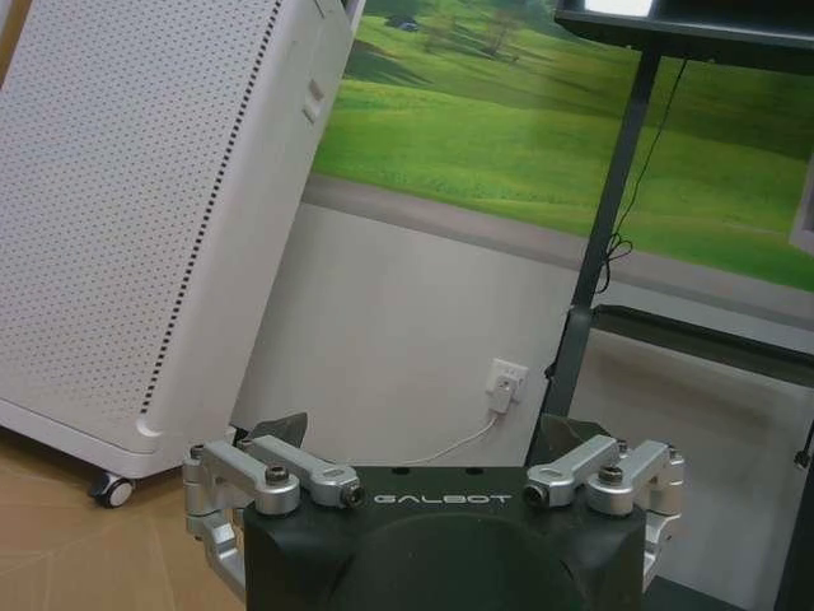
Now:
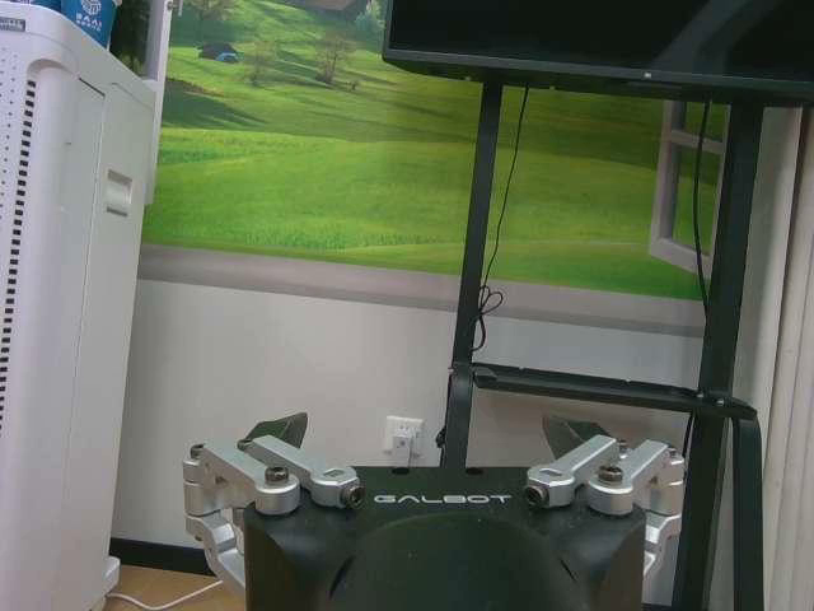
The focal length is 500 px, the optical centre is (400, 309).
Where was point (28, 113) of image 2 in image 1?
[275, 11]
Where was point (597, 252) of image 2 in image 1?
[731, 235]
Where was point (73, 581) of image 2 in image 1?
[207, 417]
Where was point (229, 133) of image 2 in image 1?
[398, 88]
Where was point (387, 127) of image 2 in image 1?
[539, 97]
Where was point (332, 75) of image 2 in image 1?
[496, 49]
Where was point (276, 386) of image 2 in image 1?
[396, 313]
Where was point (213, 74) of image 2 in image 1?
[393, 39]
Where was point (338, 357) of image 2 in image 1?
[458, 295]
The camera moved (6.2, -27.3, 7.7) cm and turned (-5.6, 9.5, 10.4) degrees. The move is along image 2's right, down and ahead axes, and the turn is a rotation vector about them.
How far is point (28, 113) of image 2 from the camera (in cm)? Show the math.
Match in image 1: (275, 11)
Lens distortion: small
Corrected for the turn = (275, 11) rotated by (5.6, -9.5, -10.4) degrees = (105, -44)
Parallax in y = -44 - 113 = -157 px
Pixels from centre = -44 - 309 = -353 px
Depth = (focal length × move down - pixels from centre × move ahead) / parallax = (500 × (-27.3) - (-353) × 7.7) / (-157) = (-13650 - (-2718.1)) / (-157) = -10931.9 / (-157) = 69.6 cm
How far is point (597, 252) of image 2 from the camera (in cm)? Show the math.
Match in image 1: (731, 235)
Lens distortion: small
Corrected for the turn = (731, 235) rotated by (5.6, -9.5, -10.4) degrees = (608, 145)
Parallax in y = 145 - 252 = -107 px
Pixels from centre = 145 - 309 = -164 px
Depth = (focal length × move down - pixels from centre × move ahead) / parallax = (500 × (-27.3) - (-164) × 7.7) / (-107) = (-13650 - (-1262.8)) / (-107) = -12387.2 / (-107) = 115.8 cm
